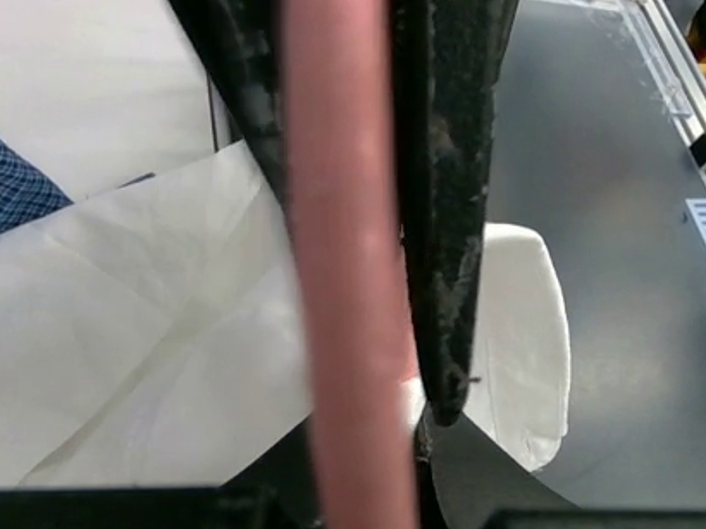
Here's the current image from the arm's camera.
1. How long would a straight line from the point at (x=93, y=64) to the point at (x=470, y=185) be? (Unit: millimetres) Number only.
572
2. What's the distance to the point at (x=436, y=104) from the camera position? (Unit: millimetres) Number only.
62
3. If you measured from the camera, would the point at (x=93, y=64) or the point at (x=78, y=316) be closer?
point at (x=78, y=316)
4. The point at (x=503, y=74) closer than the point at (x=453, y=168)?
no
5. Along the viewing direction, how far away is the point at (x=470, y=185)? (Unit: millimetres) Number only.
67
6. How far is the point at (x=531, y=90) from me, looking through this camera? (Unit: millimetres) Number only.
704
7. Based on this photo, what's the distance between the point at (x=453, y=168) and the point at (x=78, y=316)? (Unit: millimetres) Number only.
361
